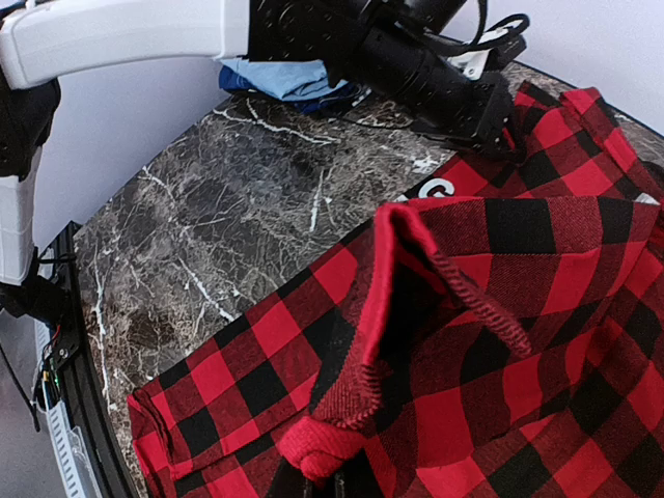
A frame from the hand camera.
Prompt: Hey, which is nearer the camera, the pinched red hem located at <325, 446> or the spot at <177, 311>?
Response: pinched red hem located at <325, 446>

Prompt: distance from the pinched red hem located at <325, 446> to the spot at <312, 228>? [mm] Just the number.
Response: 308

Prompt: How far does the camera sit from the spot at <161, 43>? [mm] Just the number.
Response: 184

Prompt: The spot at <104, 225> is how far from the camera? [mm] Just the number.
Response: 520

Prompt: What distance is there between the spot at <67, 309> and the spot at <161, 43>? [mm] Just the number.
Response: 432

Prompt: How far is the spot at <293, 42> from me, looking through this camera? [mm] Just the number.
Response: 198

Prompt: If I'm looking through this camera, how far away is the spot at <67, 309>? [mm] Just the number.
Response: 431

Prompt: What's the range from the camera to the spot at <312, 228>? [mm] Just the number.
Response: 370

